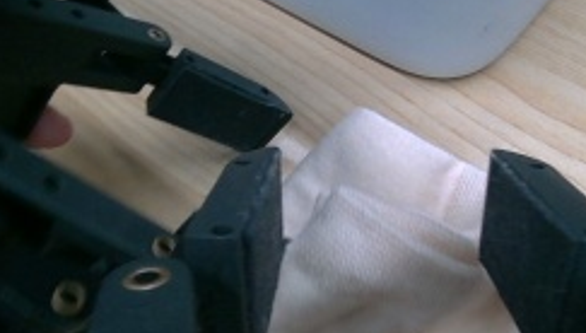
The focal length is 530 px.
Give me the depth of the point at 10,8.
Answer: about 0.122m
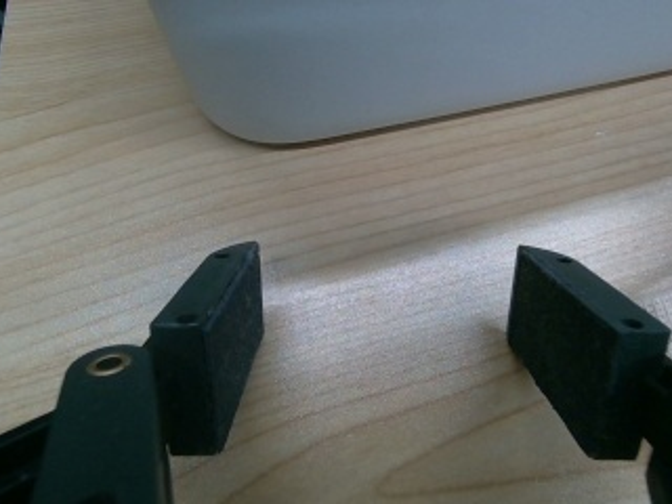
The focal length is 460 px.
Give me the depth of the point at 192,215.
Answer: about 0.126m
